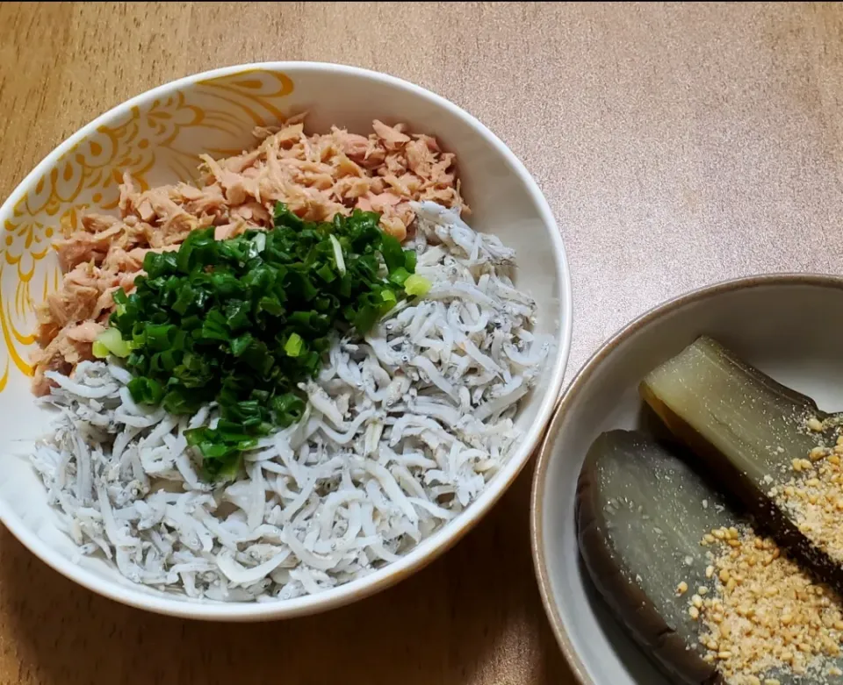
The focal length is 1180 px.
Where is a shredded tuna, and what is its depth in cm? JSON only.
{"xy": [240, 209], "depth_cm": 31.7}
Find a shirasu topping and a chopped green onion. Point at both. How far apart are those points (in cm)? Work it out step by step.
Shirasu topping: at (320, 466), depth ≈ 28.9 cm
Chopped green onion: at (252, 321), depth ≈ 28.7 cm
Offset in the image plane ≈ 3.9 cm
Depth offset = 28.9 − 28.7 = 0.2 cm
Distance = √(offset in the image plane² + depth offset²) = √(3.9² + 0.2²) = 3.9 cm
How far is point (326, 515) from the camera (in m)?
0.28
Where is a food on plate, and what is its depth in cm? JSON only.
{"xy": [282, 366], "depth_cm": 29.1}
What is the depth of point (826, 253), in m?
0.34
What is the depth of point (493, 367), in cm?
29.7
